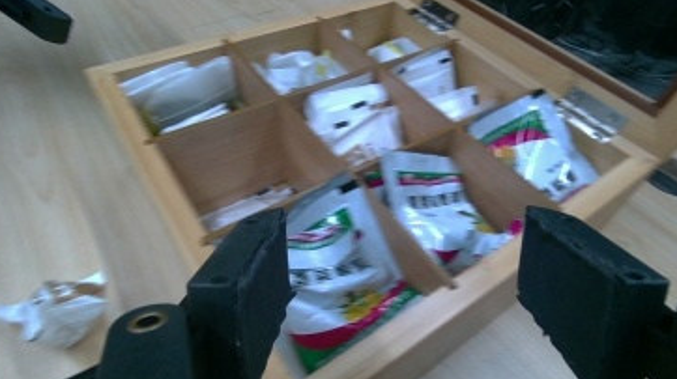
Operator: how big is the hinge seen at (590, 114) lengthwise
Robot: 3.8 cm.
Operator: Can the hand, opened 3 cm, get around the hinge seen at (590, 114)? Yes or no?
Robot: Yes.
